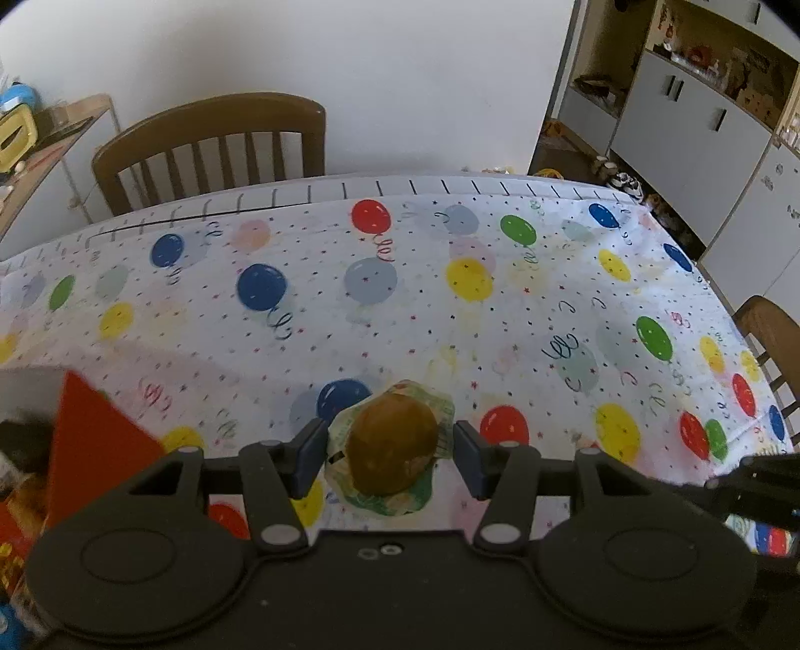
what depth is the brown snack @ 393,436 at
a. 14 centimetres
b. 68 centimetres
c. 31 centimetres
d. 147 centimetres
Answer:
a
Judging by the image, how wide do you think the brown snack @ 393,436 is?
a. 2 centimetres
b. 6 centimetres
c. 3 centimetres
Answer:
c
